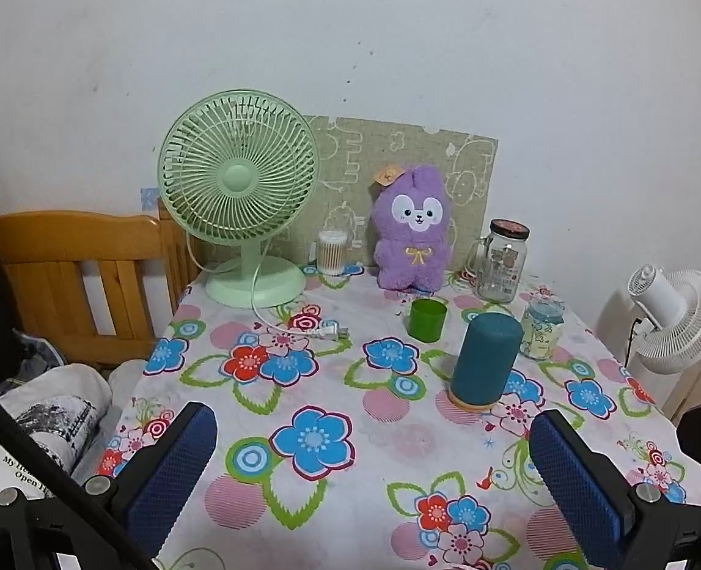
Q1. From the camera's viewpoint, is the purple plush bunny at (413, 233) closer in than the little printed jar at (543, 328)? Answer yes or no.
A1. No

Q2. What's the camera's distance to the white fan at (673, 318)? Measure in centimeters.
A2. 64.9

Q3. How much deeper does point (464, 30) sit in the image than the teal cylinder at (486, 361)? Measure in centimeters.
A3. 17.9

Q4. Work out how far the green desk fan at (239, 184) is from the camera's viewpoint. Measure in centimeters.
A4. 44.4

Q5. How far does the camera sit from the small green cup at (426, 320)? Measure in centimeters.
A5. 51.4

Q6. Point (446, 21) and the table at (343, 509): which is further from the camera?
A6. point (446, 21)

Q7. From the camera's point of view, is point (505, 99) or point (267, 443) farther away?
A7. point (505, 99)

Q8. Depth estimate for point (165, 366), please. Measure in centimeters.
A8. 43.4

